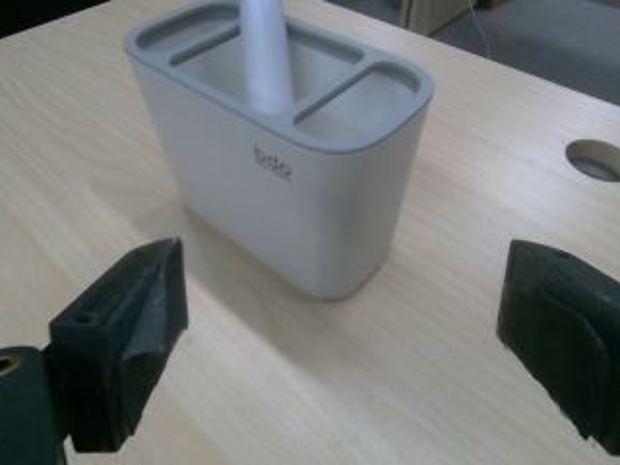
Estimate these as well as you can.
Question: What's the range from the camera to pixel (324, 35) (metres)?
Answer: Approximately 0.206m

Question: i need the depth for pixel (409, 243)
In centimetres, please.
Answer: Approximately 26.9cm

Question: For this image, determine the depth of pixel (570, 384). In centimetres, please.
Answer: Approximately 7.8cm

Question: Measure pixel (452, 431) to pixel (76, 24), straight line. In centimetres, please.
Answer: Approximately 52.6cm

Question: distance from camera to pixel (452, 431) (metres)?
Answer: Approximately 0.200m

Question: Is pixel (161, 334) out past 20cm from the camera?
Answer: Nope

